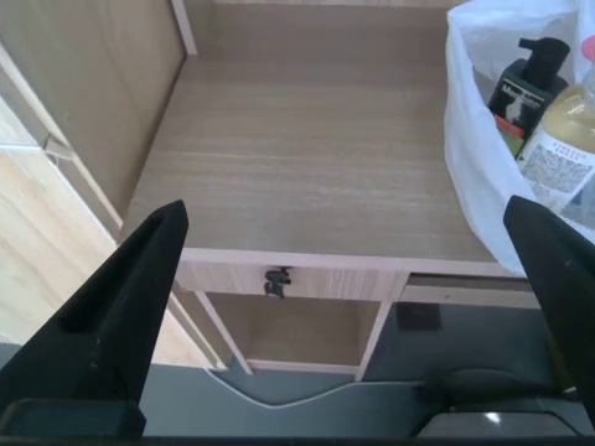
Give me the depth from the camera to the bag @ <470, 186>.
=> Roughly 401 mm
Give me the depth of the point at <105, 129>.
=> Roughly 441 mm
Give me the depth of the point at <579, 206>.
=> Roughly 440 mm
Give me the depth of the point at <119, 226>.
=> Roughly 488 mm
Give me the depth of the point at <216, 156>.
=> Roughly 499 mm
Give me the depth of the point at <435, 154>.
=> Roughly 494 mm
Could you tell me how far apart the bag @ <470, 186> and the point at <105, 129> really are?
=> Roughly 379 mm
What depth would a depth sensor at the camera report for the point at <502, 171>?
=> Roughly 353 mm
